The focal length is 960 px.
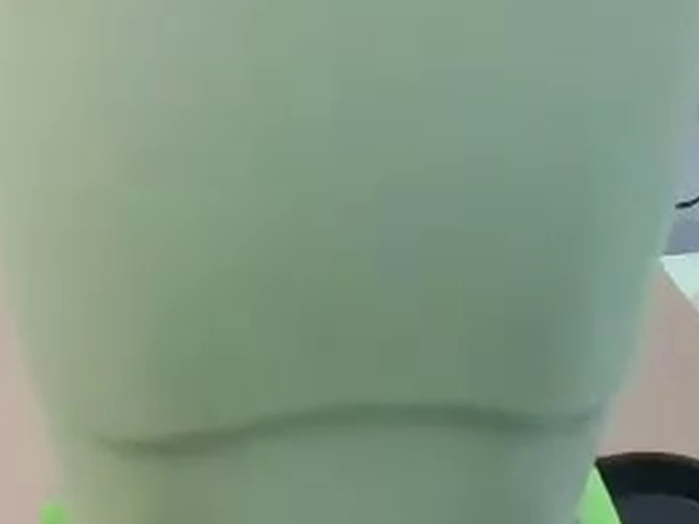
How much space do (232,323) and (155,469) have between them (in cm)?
2.0

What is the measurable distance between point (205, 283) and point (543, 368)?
0.03 metres

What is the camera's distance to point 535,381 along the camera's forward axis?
0.08 m

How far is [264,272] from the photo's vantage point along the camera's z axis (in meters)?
0.07

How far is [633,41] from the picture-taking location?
6.3 centimetres

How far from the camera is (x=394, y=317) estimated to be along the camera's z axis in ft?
0.23

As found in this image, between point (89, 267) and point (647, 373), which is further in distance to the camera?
point (647, 373)

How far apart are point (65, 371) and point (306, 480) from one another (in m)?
0.02

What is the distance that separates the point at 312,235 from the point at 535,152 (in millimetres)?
16

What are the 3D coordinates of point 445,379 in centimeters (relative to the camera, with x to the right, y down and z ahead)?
(0.7, 0.9, 7.5)

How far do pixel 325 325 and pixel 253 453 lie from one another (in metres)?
0.01

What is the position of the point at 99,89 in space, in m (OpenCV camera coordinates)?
(-0.016, -0.011, 0.061)

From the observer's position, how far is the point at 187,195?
2.52 inches

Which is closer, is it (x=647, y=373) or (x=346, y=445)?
(x=346, y=445)

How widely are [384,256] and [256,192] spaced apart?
0.01 m

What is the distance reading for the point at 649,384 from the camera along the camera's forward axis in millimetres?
469

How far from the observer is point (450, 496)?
0.273 ft

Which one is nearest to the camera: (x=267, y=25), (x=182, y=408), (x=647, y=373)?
(x=267, y=25)

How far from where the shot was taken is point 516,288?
0.234 ft

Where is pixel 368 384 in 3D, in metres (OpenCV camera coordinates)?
(0.001, 0.009, 0.074)

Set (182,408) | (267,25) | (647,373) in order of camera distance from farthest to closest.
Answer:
(647,373), (182,408), (267,25)

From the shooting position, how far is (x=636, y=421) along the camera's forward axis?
0.44 metres

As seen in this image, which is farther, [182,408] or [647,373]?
[647,373]
